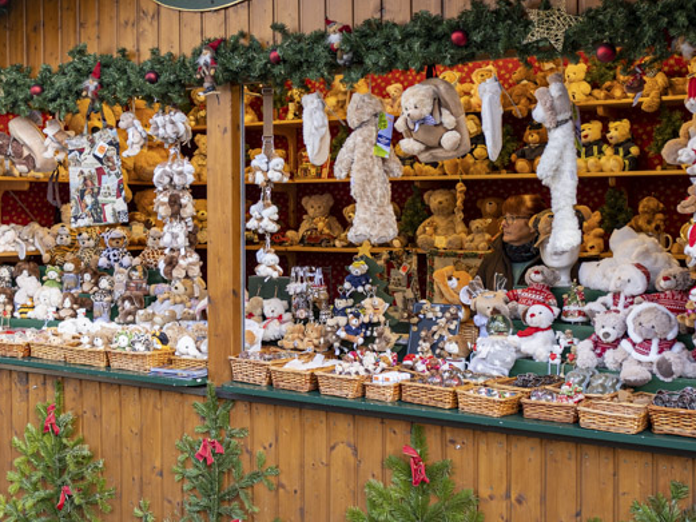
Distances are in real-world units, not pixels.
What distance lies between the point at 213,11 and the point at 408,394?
2.04m

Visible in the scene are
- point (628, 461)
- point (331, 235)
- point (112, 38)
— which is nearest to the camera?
point (628, 461)

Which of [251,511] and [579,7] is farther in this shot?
[251,511]

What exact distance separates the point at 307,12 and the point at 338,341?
165 cm

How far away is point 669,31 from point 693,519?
1.67 meters

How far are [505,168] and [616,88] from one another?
0.97m

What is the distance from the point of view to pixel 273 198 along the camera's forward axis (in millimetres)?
7895

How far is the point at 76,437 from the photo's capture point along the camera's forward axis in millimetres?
4845

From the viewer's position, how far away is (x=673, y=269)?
175 inches

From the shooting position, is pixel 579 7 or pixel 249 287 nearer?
pixel 579 7

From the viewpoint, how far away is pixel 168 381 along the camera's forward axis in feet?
14.4

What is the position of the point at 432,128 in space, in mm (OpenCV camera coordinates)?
(386, -607, 4150)

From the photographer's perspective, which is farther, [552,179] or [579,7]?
[552,179]

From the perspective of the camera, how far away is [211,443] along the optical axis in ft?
13.9

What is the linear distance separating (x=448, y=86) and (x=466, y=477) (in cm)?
178

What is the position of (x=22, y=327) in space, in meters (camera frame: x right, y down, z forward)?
(-2.18, 0.45, 5.97)

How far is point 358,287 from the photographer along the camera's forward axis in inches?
196

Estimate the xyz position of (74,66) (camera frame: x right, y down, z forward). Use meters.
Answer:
(-1.44, -1.03, 4.73)

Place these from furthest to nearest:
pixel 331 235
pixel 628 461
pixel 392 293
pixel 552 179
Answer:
pixel 331 235, pixel 392 293, pixel 552 179, pixel 628 461

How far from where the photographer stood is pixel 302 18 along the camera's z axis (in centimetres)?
404

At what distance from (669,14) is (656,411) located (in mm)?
1371

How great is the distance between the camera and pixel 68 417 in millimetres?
4819

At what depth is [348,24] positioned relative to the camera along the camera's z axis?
3.83m
